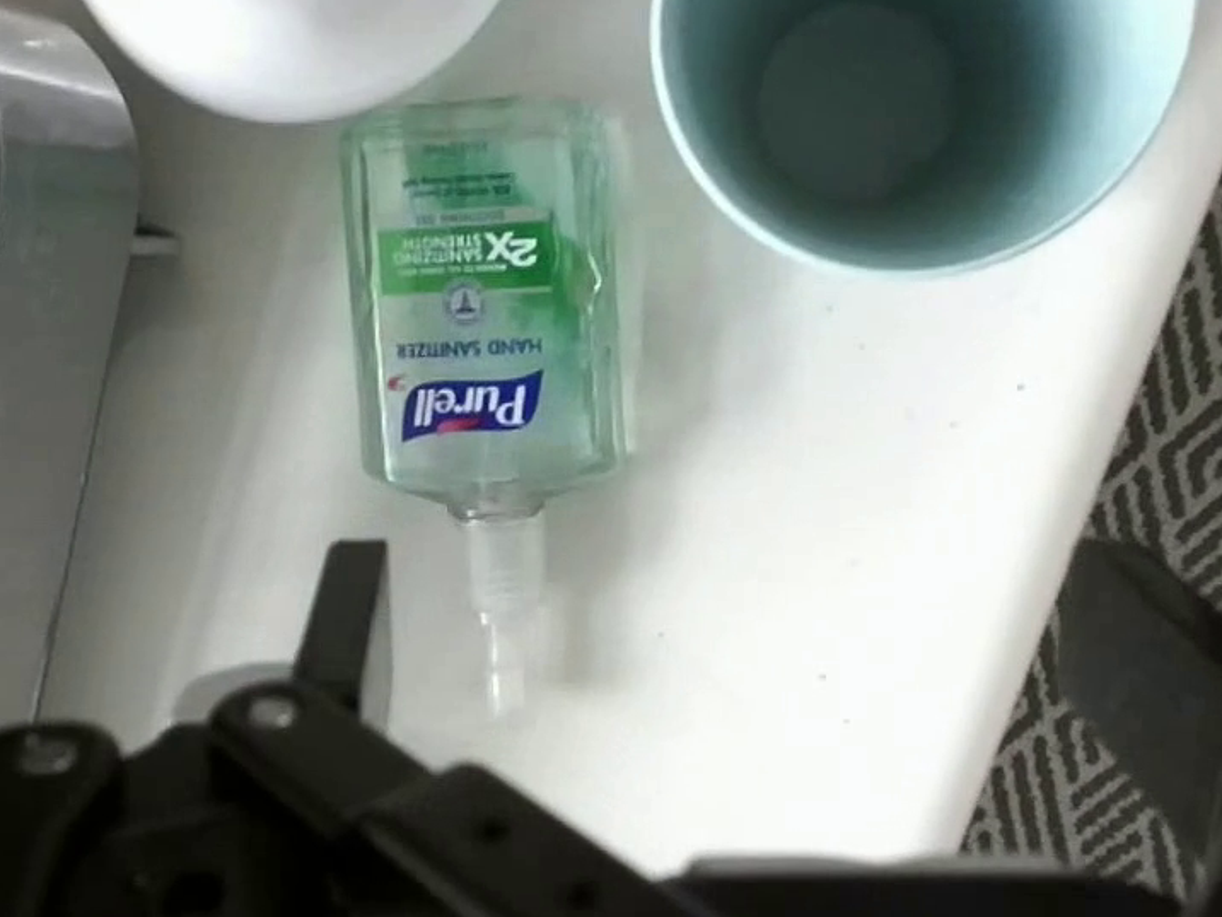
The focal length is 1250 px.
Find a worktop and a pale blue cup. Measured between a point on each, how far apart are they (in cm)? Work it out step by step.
Worktop: at (809, 552), depth ≈ 35.5 cm
Pale blue cup: at (929, 24), depth ≈ 32.5 cm
Offset across the image ≈ 14.2 cm
Depth offset = 35.5 − 32.5 = 3.0 cm
Straight-line distance = √(offset across the image² + depth offset²) = √(14.2² + 3.0²) = 14.5 cm
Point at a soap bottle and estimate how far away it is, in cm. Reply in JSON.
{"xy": [485, 311], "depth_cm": 32.4}
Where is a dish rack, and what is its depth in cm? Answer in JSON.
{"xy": [24, 364], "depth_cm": 29.4}
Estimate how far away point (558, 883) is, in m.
0.086
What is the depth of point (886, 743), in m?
0.358
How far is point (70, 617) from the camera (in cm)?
40.9
